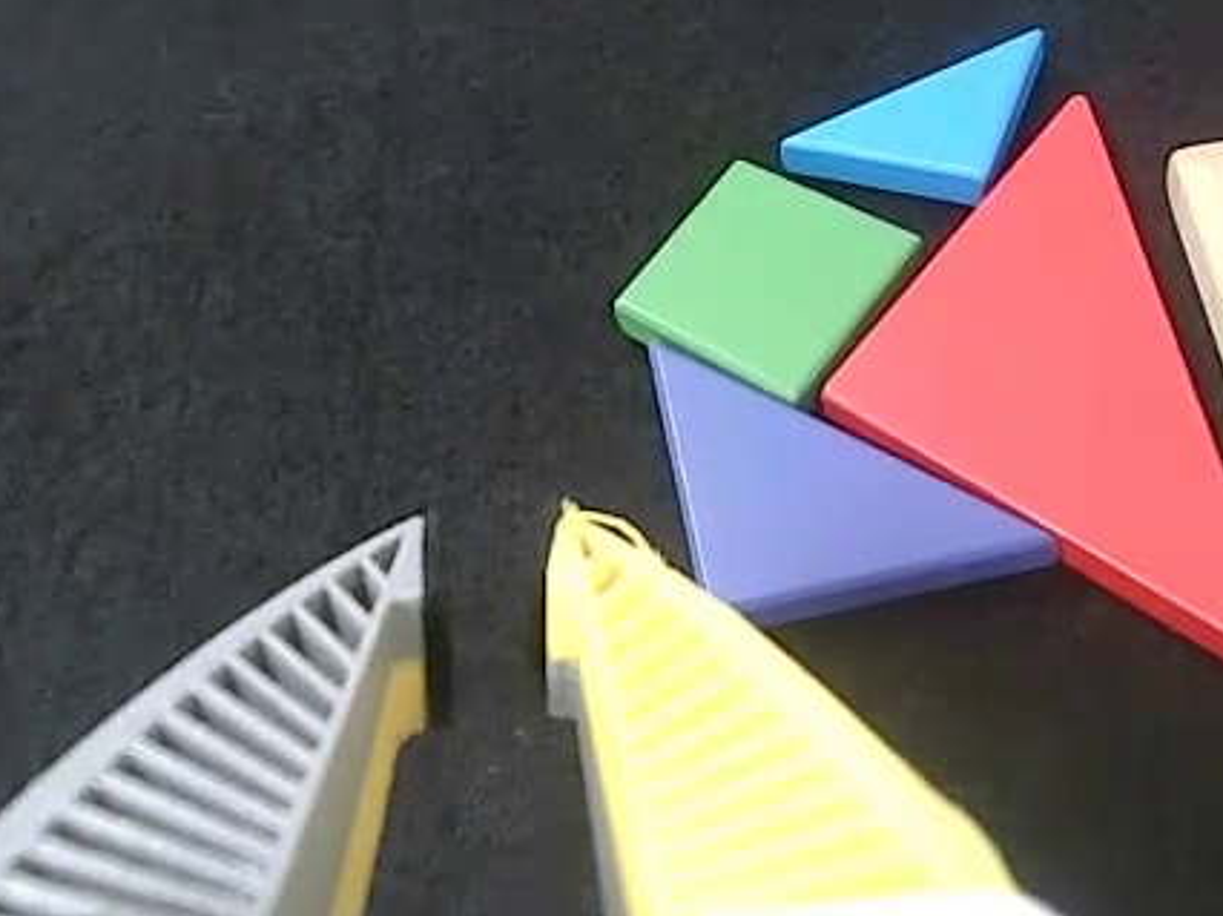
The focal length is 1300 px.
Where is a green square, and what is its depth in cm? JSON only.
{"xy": [773, 271], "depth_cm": 20.4}
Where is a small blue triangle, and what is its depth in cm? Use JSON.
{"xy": [931, 136], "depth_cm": 21.5}
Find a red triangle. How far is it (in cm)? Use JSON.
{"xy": [1023, 371], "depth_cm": 18.7}
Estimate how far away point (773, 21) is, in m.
0.249
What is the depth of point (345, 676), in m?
0.106
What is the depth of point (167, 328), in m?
0.247
